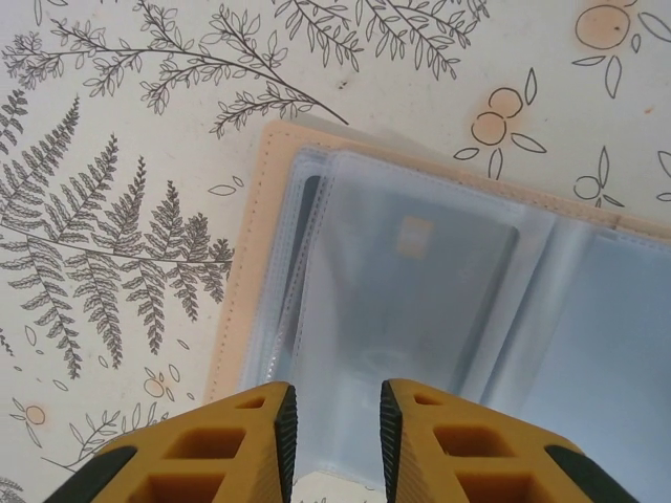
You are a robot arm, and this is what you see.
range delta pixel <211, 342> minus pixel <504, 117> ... 2.8 centimetres
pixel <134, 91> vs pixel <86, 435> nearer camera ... Pixel <134, 91>
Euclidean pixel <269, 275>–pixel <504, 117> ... 8.5 centimetres
